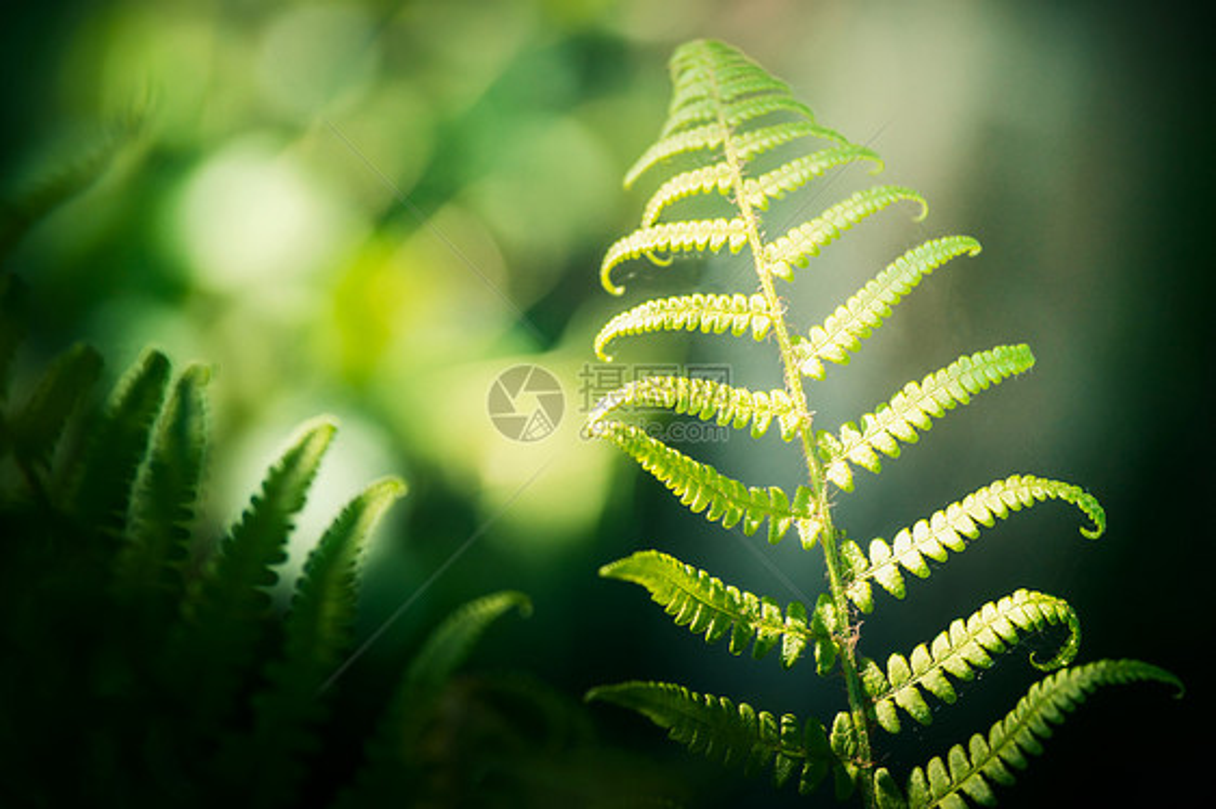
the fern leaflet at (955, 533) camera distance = 26 centimetres
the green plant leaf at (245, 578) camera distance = 23 centimetres
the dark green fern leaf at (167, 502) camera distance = 23 centimetres
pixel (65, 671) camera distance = 21 centimetres
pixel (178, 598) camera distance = 23 centimetres
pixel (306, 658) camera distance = 22 centimetres
